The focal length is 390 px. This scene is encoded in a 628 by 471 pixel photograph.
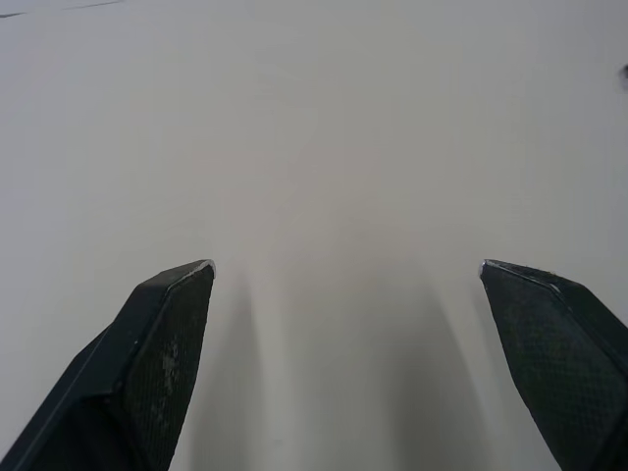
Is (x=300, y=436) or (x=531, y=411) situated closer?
(x=531, y=411)

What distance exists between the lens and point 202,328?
8.9 centimetres

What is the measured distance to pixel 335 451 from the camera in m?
0.105

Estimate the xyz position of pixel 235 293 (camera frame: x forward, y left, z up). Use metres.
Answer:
(0.135, 0.027, -0.021)

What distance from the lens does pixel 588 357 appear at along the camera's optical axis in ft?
0.202

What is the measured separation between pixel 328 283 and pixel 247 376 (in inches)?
1.57

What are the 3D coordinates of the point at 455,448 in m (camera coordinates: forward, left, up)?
(0.102, -0.038, -0.057)

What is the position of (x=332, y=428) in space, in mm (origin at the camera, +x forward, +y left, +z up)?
(108, -5, -55)

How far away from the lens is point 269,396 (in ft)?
0.376

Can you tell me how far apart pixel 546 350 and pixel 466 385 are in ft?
0.146

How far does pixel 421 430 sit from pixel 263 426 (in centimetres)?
4.4

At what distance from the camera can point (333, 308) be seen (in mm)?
129

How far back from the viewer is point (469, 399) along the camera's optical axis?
10.8cm

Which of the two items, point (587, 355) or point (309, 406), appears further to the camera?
point (309, 406)

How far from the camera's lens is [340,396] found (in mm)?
113

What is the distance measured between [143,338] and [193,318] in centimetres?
2.2

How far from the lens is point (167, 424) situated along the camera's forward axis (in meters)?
0.067

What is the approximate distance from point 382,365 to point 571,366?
0.059 m

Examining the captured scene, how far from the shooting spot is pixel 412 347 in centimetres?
11.9
